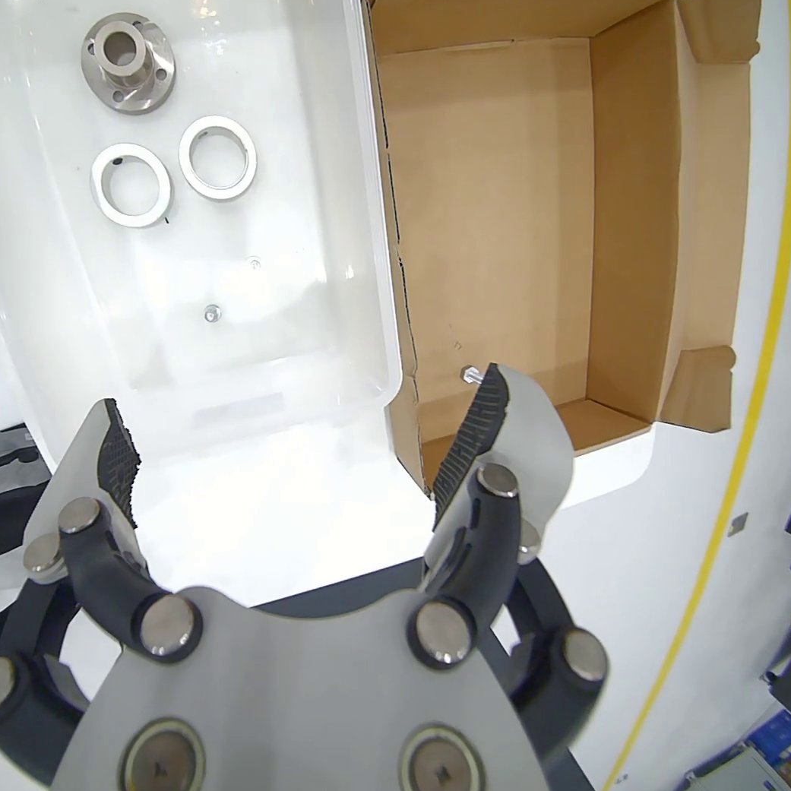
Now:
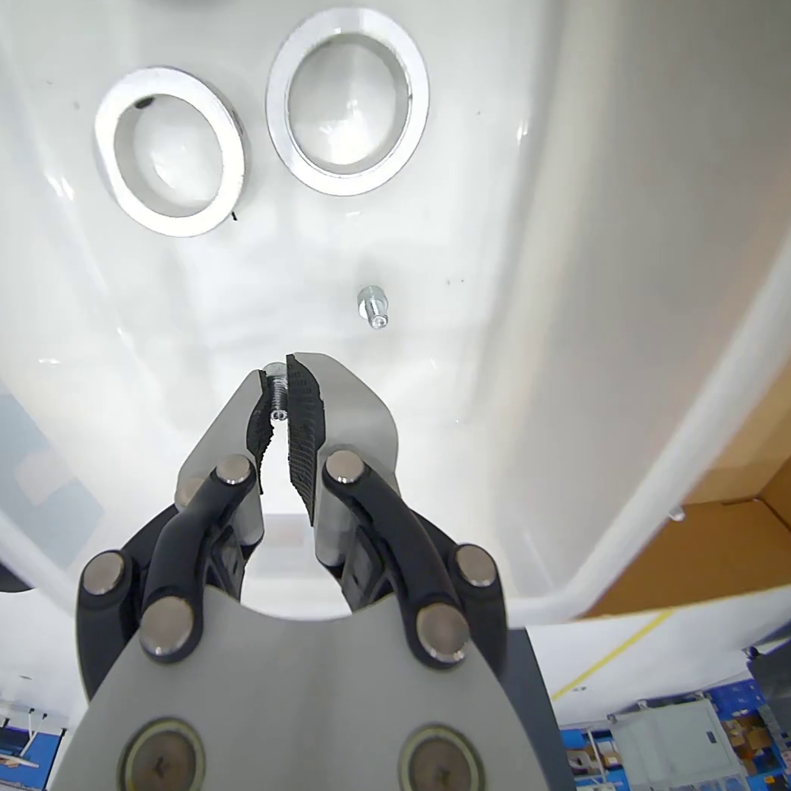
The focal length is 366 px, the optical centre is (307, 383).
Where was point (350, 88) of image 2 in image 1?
[220, 153]
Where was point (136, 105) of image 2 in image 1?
[113, 162]
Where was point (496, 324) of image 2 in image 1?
[332, 273]
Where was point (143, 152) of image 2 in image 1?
[114, 188]
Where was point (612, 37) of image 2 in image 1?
[334, 118]
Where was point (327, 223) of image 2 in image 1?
[219, 220]
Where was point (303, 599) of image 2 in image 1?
[227, 428]
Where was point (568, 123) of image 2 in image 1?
[329, 158]
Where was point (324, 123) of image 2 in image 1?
[210, 169]
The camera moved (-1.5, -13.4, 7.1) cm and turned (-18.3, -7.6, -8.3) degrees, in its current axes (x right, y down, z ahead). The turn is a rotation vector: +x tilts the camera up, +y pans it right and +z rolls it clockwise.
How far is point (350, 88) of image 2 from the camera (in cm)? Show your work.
Same point in image 1: (220, 153)
Lens distortion: too large to triangulate
Depth by eye ≈ 11.3 cm
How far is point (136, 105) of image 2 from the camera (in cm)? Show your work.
Same point in image 1: (113, 162)
Lens distortion: too large to triangulate
Depth by eye ≈ 10.9 cm
